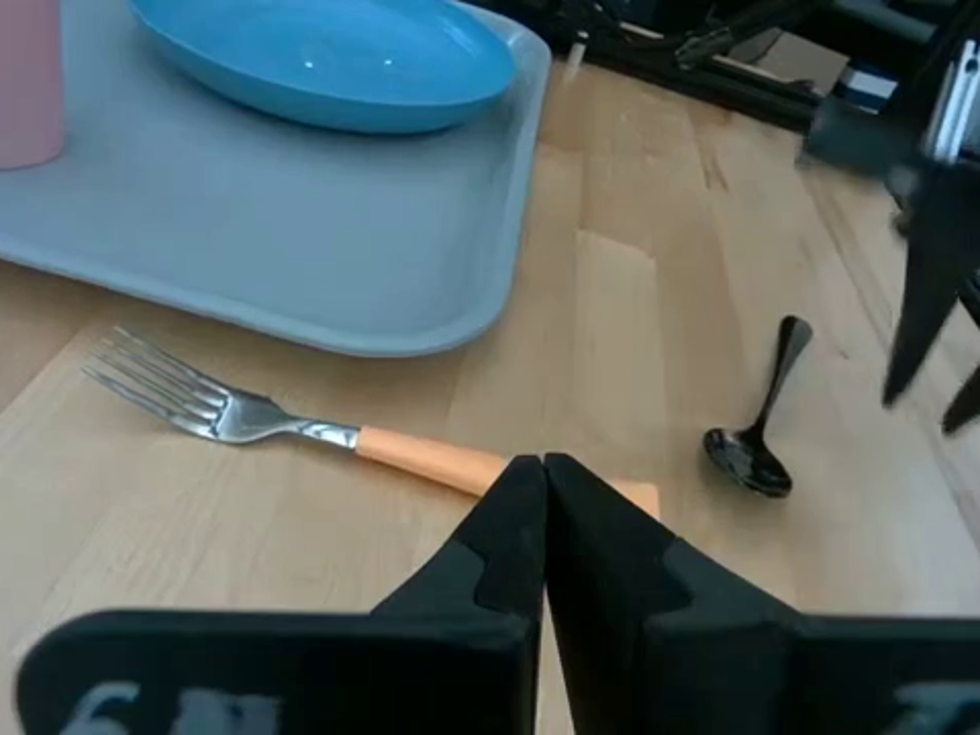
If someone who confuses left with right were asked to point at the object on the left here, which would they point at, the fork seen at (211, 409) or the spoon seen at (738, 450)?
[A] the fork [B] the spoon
[B]

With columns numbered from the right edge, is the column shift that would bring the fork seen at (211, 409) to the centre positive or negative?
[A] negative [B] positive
[A]

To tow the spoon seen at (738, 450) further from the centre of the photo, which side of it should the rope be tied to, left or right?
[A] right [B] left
[A]

